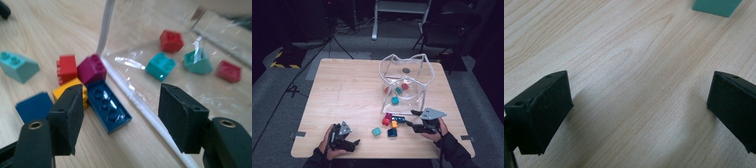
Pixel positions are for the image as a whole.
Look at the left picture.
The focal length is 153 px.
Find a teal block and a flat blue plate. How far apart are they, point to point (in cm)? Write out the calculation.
Teal block: at (16, 65), depth ≈ 17.7 cm
Flat blue plate: at (109, 106), depth ≈ 17.6 cm
Difference in the image plane ≈ 11.8 cm
Depth difference = 17.7 − 17.6 = 0.1 cm
Straight-line distance = √(difference in the image plane² + depth difference²) = √(11.8² + 0.1²) = 11.8 cm
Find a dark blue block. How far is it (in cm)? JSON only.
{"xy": [34, 106], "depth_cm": 14.9}
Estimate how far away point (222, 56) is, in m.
0.286
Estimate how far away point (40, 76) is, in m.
0.208
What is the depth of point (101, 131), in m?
0.169
